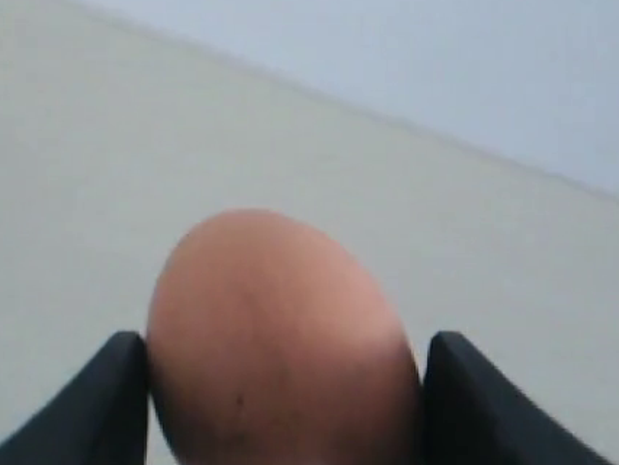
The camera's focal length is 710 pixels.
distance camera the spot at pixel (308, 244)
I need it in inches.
Its depth is about 4.5in.
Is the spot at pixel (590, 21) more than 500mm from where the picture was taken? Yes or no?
no
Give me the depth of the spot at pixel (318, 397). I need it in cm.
Depth: 9.9cm.
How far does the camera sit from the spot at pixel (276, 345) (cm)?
The camera is 10.0cm from the spot at pixel (276, 345).
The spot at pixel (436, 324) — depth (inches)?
Roughly 13.3in.
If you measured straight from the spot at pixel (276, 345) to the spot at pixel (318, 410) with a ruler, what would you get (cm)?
Just about 1.0cm.
